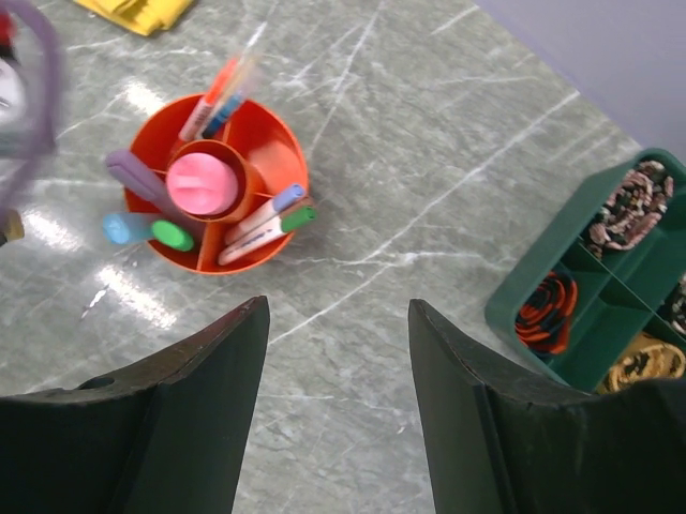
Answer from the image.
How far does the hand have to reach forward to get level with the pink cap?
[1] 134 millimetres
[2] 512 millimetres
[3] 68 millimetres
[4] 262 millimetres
1
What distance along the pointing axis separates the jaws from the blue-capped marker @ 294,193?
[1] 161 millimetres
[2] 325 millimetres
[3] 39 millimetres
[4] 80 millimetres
1
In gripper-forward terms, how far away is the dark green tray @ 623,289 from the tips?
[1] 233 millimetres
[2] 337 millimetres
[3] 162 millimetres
3
